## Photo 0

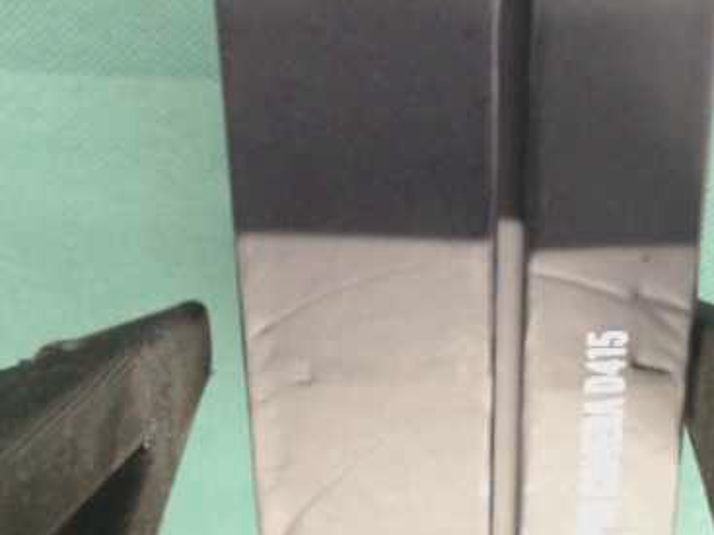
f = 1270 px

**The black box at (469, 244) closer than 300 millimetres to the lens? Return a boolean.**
True

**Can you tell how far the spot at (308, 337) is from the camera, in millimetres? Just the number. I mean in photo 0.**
143

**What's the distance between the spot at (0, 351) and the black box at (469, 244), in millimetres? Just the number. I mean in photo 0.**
134

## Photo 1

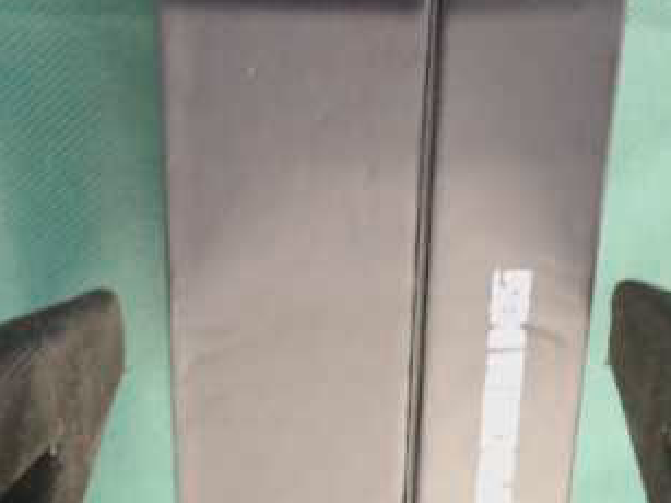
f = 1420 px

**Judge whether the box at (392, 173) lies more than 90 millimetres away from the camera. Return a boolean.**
True

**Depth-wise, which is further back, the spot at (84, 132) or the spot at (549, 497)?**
spot at (84, 132)

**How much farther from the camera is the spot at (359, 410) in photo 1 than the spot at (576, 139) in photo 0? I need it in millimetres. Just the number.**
36

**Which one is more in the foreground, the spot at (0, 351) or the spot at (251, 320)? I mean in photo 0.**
spot at (251, 320)

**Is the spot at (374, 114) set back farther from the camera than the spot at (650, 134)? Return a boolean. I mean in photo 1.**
False

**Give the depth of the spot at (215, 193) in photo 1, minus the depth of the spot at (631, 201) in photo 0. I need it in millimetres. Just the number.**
22

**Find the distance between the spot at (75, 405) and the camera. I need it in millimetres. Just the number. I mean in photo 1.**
140

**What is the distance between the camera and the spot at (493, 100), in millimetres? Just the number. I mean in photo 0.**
131

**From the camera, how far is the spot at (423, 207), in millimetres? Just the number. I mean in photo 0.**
136

